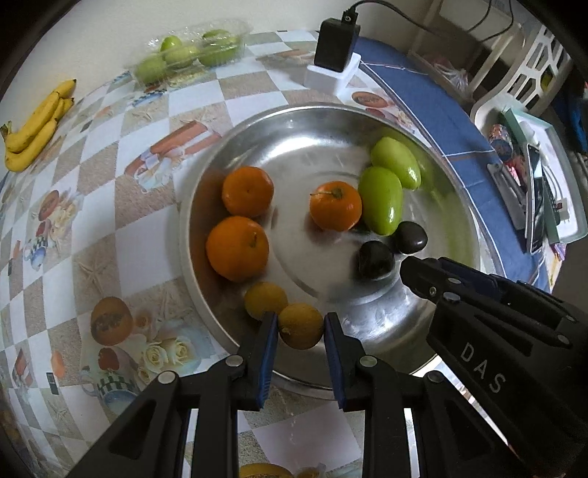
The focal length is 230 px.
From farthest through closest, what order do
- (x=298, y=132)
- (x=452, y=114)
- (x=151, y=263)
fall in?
(x=452, y=114) > (x=298, y=132) > (x=151, y=263)

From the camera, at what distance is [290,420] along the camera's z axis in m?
0.132

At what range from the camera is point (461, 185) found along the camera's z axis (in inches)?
8.38

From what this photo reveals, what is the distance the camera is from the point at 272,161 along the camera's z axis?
0.181m

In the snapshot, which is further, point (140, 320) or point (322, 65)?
point (322, 65)

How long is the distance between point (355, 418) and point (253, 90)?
0.345 m

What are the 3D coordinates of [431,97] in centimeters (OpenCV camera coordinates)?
(23.6, -28.5, 26.9)

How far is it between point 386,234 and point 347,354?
0.104m

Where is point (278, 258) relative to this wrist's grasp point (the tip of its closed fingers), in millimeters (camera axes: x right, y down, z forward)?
(-14, -35, 32)

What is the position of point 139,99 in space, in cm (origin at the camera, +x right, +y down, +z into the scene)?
(-21.8, -21.9, 19.4)

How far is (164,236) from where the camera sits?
15.7cm

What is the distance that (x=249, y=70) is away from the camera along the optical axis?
0.225m

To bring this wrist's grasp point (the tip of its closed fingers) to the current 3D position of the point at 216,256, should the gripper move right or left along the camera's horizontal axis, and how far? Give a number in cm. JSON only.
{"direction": "left", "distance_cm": 4.8}

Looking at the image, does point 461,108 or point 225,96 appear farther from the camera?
point 461,108

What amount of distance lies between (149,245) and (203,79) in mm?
236

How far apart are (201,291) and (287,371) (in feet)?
0.219

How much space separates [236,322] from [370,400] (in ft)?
0.305

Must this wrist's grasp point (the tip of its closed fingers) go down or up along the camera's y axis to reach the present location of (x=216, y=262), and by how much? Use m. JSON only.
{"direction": "up", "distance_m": 0.033}

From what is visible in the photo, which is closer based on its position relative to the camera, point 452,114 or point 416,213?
point 416,213

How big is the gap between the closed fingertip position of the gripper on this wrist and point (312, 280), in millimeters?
39

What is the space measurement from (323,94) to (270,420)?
33.7 centimetres

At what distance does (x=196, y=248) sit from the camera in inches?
5.10

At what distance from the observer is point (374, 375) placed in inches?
2.60

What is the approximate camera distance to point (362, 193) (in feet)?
0.518

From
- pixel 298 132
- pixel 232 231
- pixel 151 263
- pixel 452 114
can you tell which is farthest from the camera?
pixel 452 114

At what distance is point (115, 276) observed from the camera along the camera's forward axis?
0.143m

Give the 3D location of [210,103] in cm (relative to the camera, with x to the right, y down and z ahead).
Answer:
(-10.0, -17.7, 19.9)
